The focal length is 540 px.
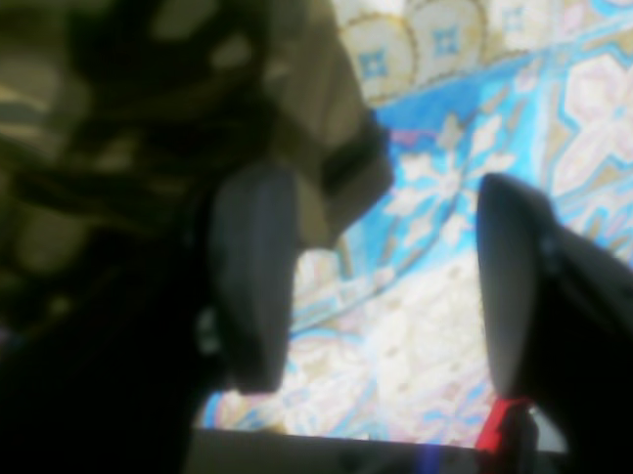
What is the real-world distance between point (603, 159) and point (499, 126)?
0.07 meters

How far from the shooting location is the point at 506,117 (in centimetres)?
21.3

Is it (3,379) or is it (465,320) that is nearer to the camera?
(3,379)

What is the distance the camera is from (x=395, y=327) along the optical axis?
26.3 centimetres

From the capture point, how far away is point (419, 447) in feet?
1.11

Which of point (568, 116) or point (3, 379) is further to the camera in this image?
point (568, 116)

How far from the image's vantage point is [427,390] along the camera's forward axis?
303mm

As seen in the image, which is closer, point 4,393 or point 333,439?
point 4,393

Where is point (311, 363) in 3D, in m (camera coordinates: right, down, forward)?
(-0.001, 0.059, 0.253)

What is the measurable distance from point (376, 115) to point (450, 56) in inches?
1.37

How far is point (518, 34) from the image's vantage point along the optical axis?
0.19 meters

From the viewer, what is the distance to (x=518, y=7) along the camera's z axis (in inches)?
7.34

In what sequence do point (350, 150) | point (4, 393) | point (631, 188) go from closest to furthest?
point (4, 393), point (350, 150), point (631, 188)

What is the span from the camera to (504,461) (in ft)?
1.12

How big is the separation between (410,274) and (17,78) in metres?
0.17

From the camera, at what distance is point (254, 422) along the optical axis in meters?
0.26

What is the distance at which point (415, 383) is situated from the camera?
29.5 centimetres

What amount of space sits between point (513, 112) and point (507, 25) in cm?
3.7

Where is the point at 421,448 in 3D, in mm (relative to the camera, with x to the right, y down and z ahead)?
(69, 137, 341)

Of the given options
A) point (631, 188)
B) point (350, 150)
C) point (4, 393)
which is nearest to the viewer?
point (4, 393)

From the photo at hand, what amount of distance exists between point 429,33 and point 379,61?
0.02 meters

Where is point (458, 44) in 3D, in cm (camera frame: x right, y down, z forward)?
(5.1, -6.9, 18.7)

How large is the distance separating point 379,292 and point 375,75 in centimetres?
10.2
